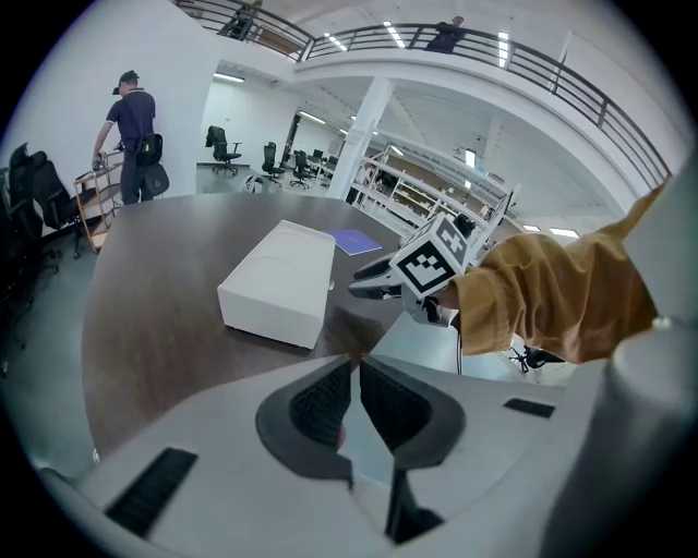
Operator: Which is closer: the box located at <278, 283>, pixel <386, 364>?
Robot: Pixel <386, 364> is closer.
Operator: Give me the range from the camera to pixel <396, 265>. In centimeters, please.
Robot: 20 cm.
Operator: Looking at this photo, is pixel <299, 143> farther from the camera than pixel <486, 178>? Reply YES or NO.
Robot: YES.
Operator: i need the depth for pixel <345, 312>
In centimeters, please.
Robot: That's 34 cm.
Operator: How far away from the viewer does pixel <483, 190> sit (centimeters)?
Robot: It's about 185 cm away.
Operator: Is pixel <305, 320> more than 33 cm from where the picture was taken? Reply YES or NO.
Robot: NO.
